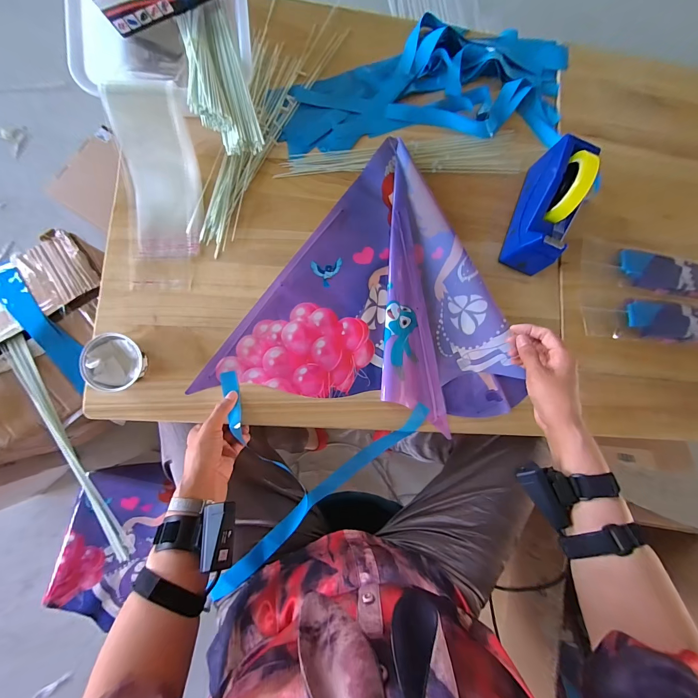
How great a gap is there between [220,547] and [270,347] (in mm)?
278

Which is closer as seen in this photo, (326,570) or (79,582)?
(326,570)

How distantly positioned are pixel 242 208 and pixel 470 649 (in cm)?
61.7

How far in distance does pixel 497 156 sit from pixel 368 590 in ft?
2.371

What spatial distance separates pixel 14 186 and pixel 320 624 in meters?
1.503

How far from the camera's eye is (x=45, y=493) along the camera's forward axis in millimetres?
927

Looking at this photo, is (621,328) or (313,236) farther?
(621,328)

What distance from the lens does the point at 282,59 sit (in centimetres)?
58.0

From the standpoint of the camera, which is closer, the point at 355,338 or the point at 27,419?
the point at 355,338

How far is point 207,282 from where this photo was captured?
1.721 ft

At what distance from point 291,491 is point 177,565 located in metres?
0.208

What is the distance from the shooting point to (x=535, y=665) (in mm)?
640

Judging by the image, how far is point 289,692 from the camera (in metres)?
0.204

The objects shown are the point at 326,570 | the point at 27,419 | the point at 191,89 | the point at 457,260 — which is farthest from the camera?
the point at 27,419

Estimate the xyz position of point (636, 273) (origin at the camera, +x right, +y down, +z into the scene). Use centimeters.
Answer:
(54.6, -14.4, 61.4)

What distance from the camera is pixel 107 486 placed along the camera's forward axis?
0.742 m

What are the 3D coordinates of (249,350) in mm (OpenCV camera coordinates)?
(-160, 3, 519)

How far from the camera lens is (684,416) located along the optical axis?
61.8 cm

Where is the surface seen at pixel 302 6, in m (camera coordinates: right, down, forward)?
(-0.089, -0.650, 0.614)

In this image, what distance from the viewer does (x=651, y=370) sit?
0.635 meters

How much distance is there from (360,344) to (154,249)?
0.366 metres

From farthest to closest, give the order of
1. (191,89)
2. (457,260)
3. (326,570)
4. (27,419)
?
1. (27,419)
2. (457,260)
3. (191,89)
4. (326,570)

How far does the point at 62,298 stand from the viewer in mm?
668
